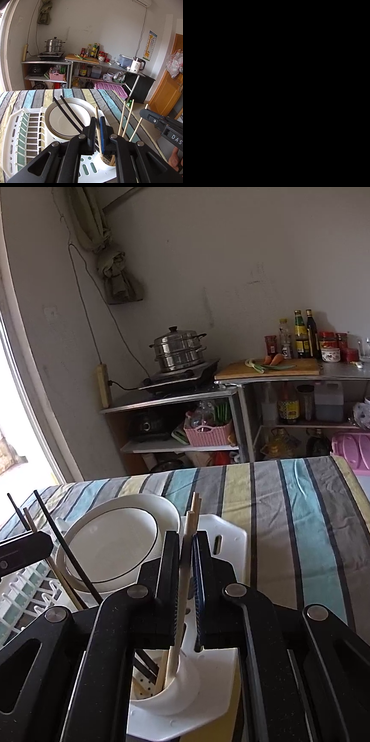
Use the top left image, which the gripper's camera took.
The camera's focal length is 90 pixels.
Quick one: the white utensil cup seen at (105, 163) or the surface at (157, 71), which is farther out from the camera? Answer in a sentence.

Measured from the camera, the farther of the surface at (157, 71) and the white utensil cup seen at (105, 163) is the surface at (157, 71).

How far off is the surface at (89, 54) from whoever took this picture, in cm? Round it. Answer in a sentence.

The surface at (89, 54) sits 136 centimetres from the camera.

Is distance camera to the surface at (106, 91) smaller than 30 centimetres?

No

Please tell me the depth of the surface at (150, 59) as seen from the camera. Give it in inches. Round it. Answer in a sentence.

Seen from the camera, the surface at (150, 59) lies at a depth of 59 inches.

